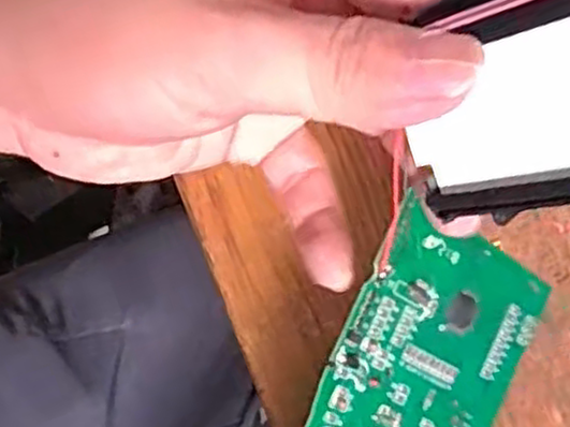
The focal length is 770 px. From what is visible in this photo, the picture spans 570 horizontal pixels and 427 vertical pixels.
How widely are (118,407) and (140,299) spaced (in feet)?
0.223

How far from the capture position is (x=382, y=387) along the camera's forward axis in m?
0.218

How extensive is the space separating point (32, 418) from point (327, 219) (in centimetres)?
28.1

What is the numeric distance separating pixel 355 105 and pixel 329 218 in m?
0.054

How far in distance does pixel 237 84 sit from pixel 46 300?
328mm

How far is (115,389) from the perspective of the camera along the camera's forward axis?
0.457 m

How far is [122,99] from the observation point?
18.1cm

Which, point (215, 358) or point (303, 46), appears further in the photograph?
point (215, 358)

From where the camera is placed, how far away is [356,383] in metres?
0.212

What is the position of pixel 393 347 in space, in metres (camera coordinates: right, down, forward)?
(0.031, 0.038, 0.218)

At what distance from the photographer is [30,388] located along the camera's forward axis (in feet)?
1.395

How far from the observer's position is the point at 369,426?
21.7 centimetres

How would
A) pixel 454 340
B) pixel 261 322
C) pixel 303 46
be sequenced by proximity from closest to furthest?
pixel 303 46 → pixel 454 340 → pixel 261 322

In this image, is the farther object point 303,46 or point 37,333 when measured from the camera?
point 37,333

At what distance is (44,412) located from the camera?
425 mm

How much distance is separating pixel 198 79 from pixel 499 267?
0.117m

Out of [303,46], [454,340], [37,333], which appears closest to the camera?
[303,46]

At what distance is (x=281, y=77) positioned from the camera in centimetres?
17.1

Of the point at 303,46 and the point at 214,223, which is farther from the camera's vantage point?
the point at 214,223

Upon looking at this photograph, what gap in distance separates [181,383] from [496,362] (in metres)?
0.272

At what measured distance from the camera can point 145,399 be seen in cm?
46.5

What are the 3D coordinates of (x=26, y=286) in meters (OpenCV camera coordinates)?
(-0.164, 0.047, 0.479)

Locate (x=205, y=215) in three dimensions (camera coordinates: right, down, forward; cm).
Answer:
(-3.4, 0.1, 32.5)
